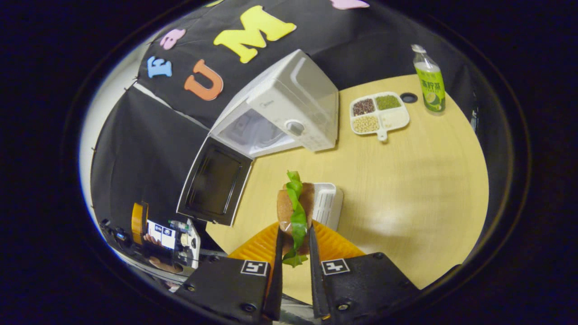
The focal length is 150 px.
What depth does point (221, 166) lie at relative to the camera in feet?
1.782

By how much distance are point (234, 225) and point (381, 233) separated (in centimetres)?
55.5

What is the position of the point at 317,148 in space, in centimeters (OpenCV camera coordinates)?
(6.7, -4.9, 36.1)

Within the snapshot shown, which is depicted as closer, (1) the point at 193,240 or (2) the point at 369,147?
(2) the point at 369,147

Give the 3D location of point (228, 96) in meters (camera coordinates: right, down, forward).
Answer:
(-0.363, -0.458, 0.690)

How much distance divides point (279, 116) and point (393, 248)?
357 millimetres

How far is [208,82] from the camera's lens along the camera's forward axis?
58.3 centimetres

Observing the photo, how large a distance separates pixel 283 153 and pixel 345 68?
1.534 ft

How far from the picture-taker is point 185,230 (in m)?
1.126

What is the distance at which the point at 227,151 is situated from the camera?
0.553 m

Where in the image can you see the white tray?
[327, 203]

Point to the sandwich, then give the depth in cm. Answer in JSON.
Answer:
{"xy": [295, 210], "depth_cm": 12.0}

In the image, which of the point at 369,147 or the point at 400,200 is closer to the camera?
the point at 400,200

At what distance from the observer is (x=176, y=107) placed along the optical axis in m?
0.681

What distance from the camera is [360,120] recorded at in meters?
0.327

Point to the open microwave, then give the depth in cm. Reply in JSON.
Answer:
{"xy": [280, 113], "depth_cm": 26.1}

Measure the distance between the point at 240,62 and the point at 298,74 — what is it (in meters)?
0.484

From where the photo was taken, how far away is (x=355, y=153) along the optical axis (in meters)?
0.313

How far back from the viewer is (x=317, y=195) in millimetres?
318

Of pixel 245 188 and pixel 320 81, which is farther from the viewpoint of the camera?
pixel 245 188
